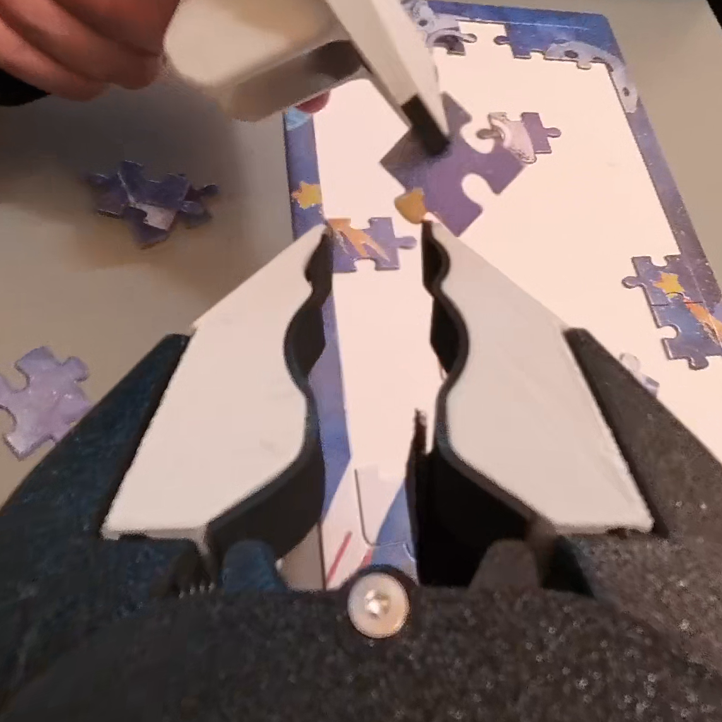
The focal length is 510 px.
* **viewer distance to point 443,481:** 7.9cm
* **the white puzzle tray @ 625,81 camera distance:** 28.4cm
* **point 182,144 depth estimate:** 22.7cm
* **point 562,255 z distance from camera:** 24.5cm
